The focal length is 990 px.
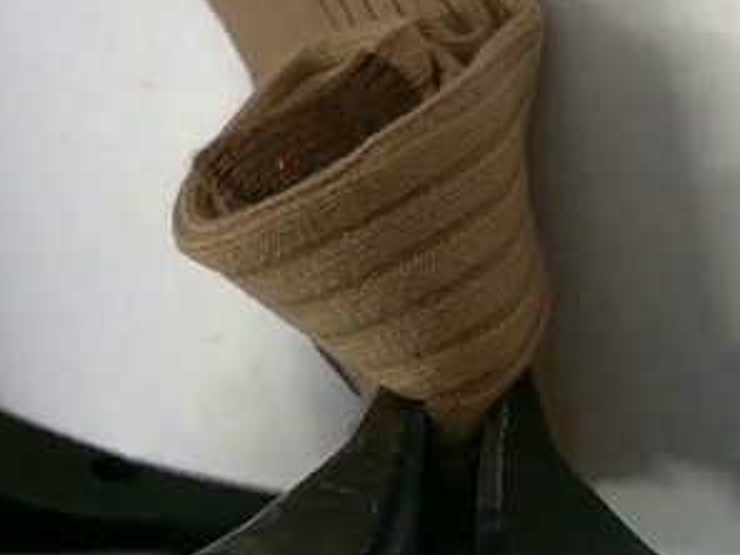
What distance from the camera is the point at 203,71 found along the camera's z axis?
246mm

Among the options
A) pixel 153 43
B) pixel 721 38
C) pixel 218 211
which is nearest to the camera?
pixel 721 38

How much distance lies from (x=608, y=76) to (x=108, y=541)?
127 millimetres

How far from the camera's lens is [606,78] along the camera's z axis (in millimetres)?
131

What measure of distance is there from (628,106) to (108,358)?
31.2 cm

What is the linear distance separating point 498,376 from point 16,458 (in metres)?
0.112

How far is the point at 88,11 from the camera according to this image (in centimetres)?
30.7

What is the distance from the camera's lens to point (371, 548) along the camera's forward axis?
8.2cm

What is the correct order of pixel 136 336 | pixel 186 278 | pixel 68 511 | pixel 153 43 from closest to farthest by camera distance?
pixel 68 511 < pixel 153 43 < pixel 186 278 < pixel 136 336

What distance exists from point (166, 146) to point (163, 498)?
0.391ft

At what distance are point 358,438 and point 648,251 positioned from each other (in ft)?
0.162

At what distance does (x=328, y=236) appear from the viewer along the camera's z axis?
0.121m

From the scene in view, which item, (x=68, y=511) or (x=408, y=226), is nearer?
(x=408, y=226)

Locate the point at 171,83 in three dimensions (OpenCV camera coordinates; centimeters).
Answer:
(-5.1, -5.1, 26.6)

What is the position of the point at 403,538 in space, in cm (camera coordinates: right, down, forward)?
(0.3, 2.2, 8.4)

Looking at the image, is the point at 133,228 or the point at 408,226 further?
the point at 133,228

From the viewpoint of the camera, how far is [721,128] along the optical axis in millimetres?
116

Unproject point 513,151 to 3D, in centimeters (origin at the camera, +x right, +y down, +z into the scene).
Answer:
(1.9, -1.7, 12.8)

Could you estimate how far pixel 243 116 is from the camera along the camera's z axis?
0.137m

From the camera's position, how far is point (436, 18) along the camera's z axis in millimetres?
141

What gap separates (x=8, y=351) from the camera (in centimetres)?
60.4

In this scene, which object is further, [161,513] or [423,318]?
[161,513]

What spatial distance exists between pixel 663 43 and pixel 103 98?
232 millimetres
